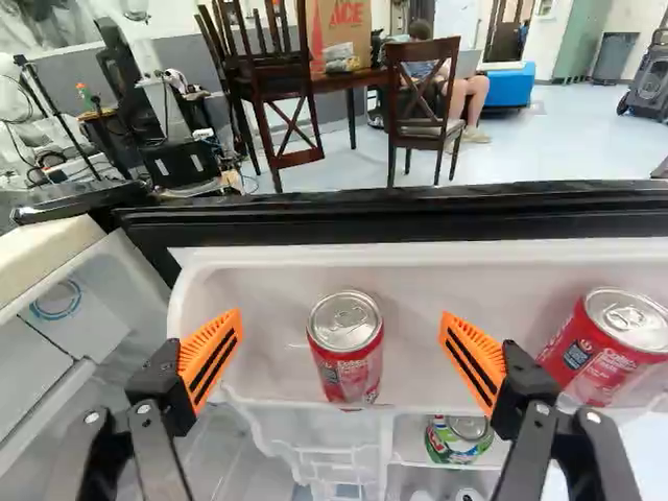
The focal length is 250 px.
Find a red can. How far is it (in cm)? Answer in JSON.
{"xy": [348, 350], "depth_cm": 16.1}
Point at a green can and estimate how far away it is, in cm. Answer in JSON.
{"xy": [450, 444], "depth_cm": 27.6}
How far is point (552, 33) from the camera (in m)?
4.725
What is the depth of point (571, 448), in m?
0.098
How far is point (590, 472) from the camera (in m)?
0.083
